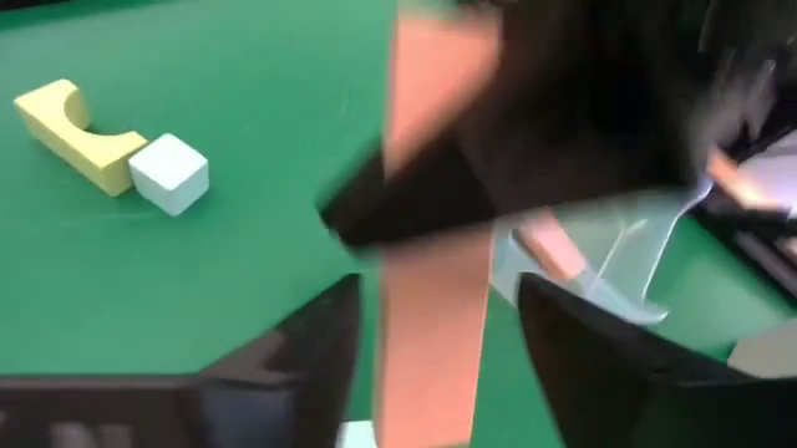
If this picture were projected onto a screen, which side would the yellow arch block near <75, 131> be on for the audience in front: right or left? Left
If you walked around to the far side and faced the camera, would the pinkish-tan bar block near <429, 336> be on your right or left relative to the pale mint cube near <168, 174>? Left
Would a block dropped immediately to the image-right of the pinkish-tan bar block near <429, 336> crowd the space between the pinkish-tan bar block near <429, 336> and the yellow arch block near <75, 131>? No
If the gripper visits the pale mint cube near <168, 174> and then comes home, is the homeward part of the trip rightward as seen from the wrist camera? Yes
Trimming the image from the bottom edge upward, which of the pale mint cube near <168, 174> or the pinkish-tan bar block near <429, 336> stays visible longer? The pale mint cube
